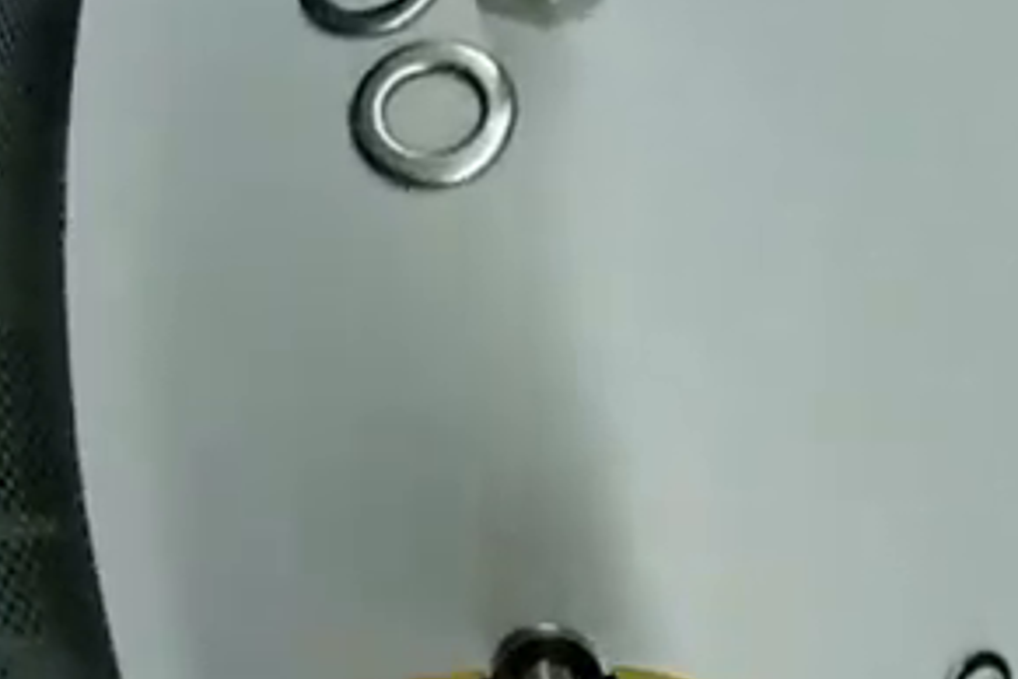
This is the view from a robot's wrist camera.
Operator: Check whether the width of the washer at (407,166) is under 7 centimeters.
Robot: Yes
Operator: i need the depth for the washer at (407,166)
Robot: 0.154 meters
